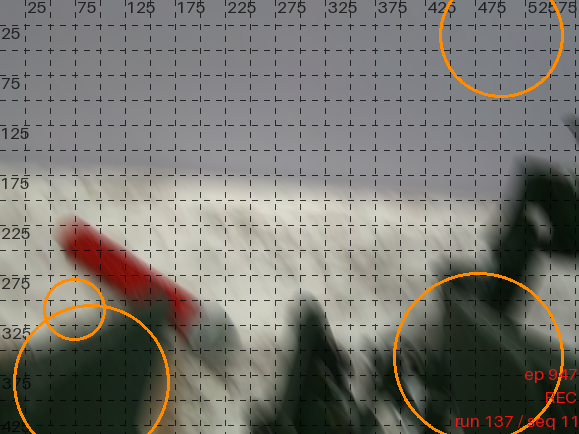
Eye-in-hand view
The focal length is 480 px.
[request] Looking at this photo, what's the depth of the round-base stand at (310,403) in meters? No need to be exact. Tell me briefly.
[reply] 0.24 m or so.
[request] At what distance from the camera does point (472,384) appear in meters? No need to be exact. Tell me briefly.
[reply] That's 0.11 m.
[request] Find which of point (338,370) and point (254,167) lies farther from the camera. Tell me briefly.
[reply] Probably point (254,167).
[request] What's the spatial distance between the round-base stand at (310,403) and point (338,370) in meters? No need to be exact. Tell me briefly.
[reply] About 0.04 m apart.
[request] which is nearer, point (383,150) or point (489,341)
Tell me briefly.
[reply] Closer: point (489,341)
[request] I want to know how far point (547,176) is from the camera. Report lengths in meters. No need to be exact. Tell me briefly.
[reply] Looks like 0.50 m.
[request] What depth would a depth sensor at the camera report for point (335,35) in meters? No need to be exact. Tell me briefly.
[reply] Depth: 0.64 m.
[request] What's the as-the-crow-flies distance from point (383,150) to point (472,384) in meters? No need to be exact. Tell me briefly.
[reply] approx 0.69 m
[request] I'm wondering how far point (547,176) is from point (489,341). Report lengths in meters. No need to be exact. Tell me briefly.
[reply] The distance is about 0.47 m.
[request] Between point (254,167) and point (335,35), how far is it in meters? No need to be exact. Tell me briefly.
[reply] I get 0.23 m.
